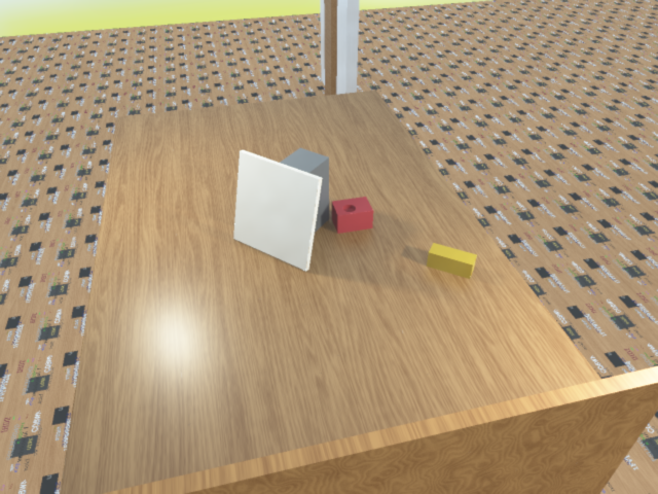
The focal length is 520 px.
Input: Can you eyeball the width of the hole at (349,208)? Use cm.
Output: 2.5 centimeters
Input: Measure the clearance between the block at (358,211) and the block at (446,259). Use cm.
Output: 13.5 centimeters
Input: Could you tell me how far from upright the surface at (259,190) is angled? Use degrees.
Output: 15°
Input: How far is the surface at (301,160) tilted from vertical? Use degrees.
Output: 90°
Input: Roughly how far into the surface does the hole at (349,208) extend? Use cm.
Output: 0.9 centimeters
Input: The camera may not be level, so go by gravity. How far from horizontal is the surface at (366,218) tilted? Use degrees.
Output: 90°
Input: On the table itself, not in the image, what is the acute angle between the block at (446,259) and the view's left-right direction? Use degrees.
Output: 25°
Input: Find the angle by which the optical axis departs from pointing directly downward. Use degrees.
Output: 50°
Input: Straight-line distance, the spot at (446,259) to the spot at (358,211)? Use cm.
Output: 19.6 centimeters
